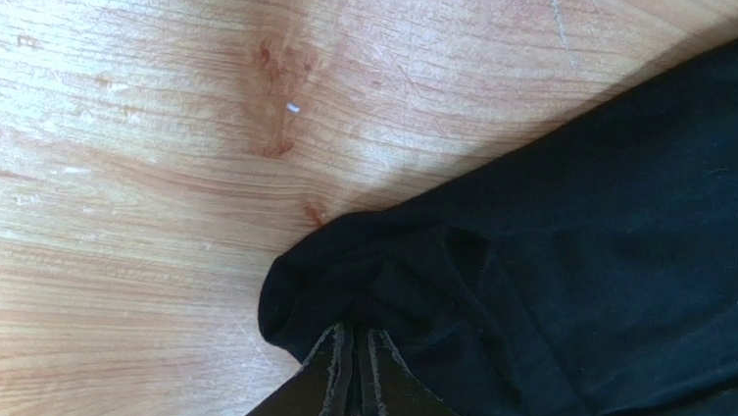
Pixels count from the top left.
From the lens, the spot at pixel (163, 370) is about 167 mm away.
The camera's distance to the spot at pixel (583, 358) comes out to 187 mm.
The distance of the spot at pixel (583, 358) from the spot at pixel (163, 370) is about 121 mm.
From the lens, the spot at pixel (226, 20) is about 114 mm away.
